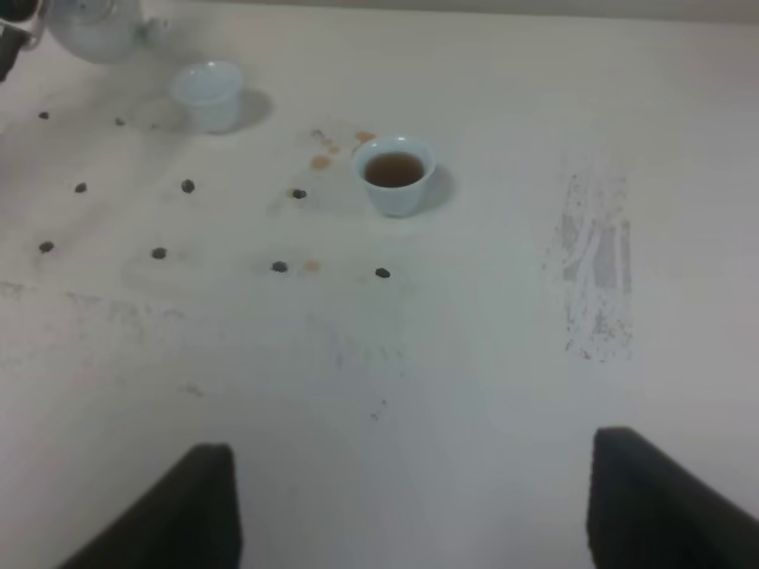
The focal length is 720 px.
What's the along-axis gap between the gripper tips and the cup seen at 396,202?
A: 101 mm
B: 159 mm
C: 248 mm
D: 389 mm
D: 389 mm
